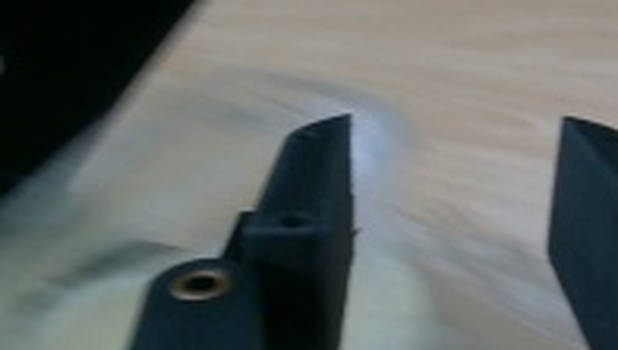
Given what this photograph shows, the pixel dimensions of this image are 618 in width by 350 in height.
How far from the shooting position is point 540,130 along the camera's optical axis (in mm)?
349

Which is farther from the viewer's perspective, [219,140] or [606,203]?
[219,140]

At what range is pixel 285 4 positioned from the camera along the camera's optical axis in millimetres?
588

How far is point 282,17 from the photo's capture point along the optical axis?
0.577m

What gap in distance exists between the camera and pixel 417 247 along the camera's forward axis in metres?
0.357

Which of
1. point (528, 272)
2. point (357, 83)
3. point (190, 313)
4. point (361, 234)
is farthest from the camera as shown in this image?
point (357, 83)

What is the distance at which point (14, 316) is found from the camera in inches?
10.06

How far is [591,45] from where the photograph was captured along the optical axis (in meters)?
0.360

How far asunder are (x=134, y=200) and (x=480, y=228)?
0.306 m

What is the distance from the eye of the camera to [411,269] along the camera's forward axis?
1.150 feet

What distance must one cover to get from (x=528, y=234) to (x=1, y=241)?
0.225 metres

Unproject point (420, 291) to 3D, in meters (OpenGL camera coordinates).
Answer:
(0.057, -0.058, -0.340)

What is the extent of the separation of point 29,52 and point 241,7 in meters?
0.525

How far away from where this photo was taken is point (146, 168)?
56.7 centimetres

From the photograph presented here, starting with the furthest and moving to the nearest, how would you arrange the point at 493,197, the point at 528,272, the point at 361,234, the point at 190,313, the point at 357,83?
the point at 357,83
the point at 361,234
the point at 493,197
the point at 528,272
the point at 190,313

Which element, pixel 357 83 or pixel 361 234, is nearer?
pixel 361 234

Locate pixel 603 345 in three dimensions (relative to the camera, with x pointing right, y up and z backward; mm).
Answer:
(38, -22, -85)

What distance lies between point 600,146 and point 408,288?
0.862 ft

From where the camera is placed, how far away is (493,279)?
31.8 cm

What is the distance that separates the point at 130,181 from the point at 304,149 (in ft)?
1.616

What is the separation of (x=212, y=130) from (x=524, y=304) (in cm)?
30.6

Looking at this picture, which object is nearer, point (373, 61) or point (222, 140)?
point (373, 61)

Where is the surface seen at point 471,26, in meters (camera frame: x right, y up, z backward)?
(0.105, 0.095, -0.427)
